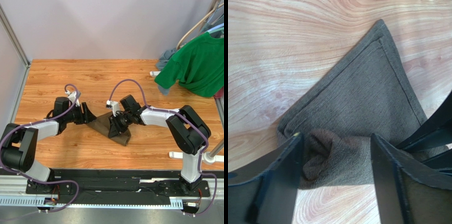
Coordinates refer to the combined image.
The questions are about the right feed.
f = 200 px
Lining my fingers up with the napkin located at (360, 88) takes a sideways move of 1 inch to the right.
Depth-wise, along the approach, the napkin located at (360, 88) lies in front of the fingers by 3 inches.
